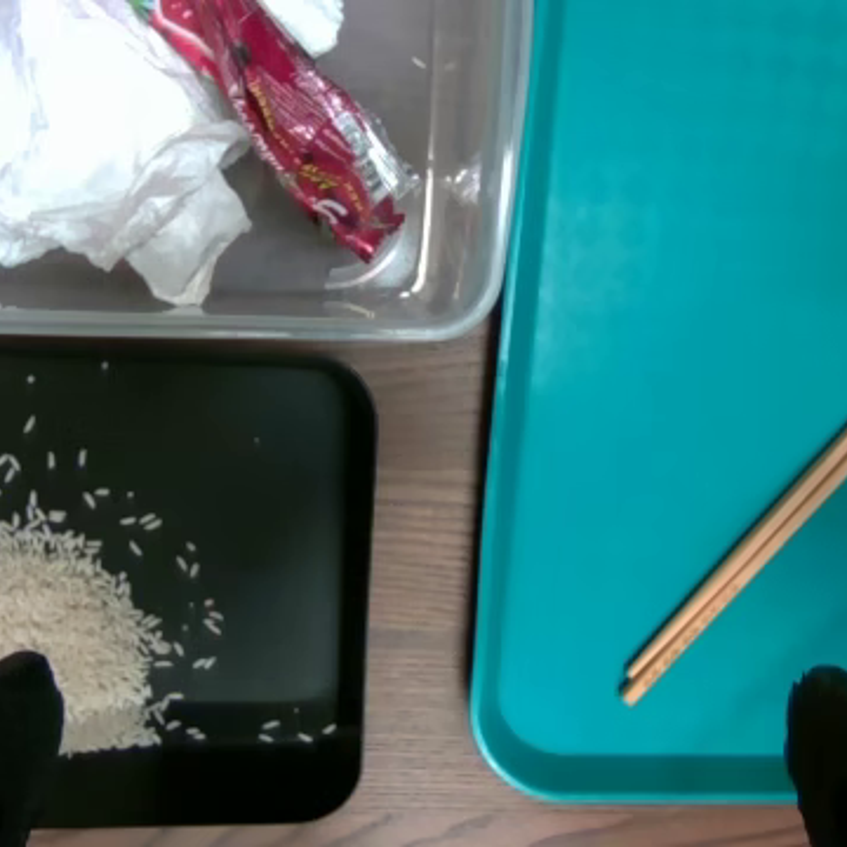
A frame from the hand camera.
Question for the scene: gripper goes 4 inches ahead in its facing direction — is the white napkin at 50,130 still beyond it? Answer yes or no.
yes
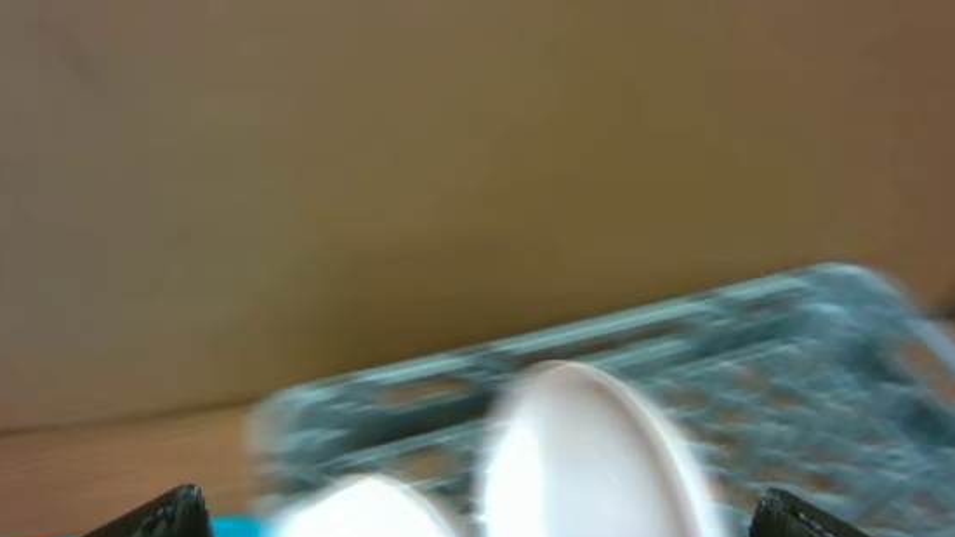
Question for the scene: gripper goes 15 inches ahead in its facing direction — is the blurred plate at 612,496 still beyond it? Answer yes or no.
no
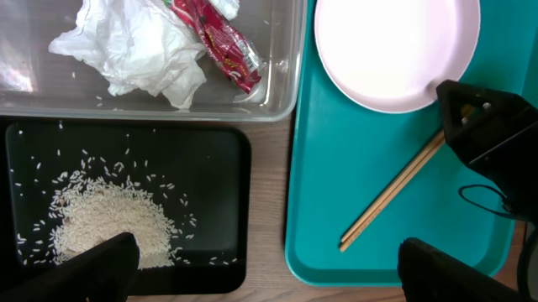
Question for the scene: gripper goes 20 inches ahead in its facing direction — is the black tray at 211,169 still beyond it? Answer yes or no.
no
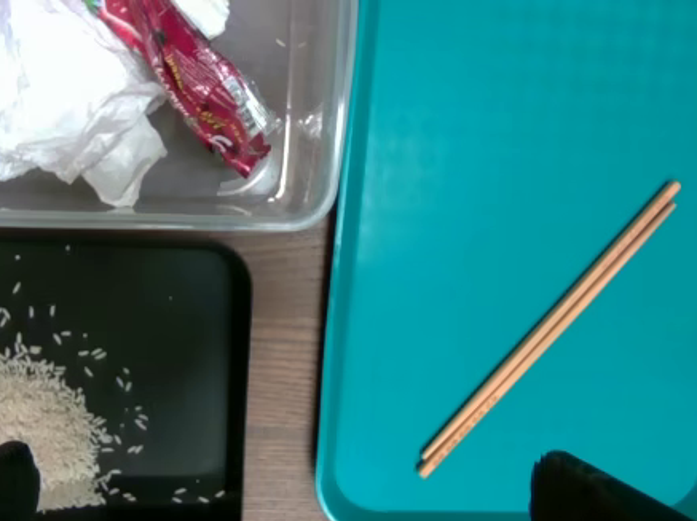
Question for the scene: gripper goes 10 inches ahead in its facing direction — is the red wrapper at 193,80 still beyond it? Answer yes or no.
no
